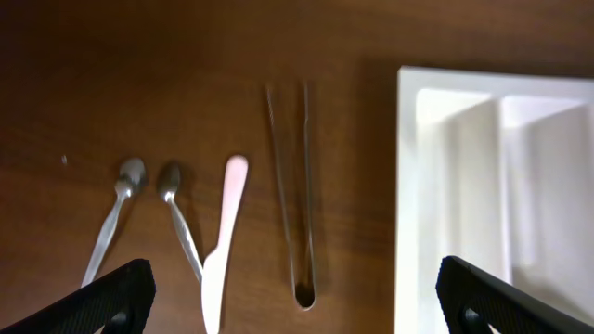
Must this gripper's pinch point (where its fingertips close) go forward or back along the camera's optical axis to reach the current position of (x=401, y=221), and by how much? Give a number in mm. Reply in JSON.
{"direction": "forward", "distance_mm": 162}

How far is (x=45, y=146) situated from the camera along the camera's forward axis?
32.4 centimetres

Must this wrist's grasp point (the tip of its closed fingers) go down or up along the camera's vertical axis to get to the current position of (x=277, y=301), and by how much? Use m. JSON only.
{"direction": "down", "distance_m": 0.097}

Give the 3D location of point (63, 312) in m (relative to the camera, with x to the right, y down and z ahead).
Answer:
(-0.049, 0.030, 0.062)

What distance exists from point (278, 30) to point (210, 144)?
6.08 inches

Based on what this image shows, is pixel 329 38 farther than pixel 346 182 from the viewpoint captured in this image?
Yes

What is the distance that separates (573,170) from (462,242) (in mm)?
120

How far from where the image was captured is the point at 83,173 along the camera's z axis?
12.50 inches

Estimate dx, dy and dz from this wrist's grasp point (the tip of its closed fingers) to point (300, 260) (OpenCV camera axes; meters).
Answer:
(0.003, 0.058, 0.204)

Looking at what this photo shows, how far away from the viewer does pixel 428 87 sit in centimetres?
27.8

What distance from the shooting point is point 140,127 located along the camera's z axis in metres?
0.327

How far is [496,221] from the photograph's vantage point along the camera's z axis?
0.859 feet

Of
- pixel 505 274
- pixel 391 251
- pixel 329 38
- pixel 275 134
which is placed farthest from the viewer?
pixel 329 38

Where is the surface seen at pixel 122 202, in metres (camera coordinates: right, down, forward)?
(-0.182, 0.036, 0.311)

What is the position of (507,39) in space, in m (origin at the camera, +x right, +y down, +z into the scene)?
(0.241, -0.148, 0.343)

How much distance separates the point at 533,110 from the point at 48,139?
0.505 meters

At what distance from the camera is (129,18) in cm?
35.3

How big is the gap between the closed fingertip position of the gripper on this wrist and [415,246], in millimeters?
191

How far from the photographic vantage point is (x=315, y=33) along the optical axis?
0.347 m

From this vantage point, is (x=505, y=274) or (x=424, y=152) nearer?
(x=505, y=274)

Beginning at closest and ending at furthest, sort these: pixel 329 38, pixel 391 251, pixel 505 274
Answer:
1. pixel 505 274
2. pixel 391 251
3. pixel 329 38

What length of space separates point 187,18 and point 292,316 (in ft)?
1.145

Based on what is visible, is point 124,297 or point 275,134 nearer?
point 124,297

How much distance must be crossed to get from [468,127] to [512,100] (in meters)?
0.043

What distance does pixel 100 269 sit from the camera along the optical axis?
0.980 ft

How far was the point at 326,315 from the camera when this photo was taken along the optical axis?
0.949 feet

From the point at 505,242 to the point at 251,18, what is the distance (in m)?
0.346
